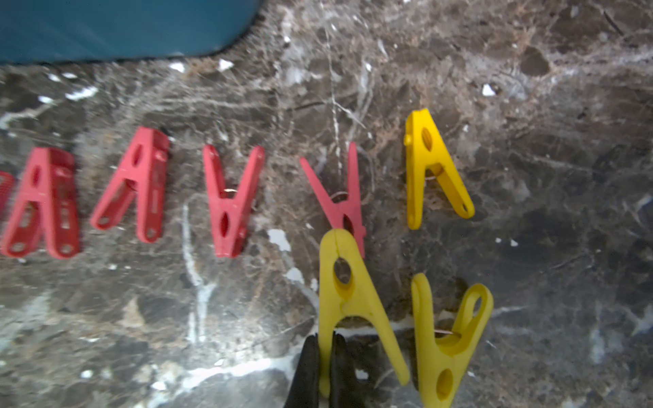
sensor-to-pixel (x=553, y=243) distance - 11.9cm.
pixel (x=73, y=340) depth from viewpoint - 12.3cm.
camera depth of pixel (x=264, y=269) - 12.3cm.
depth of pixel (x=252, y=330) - 12.0cm.
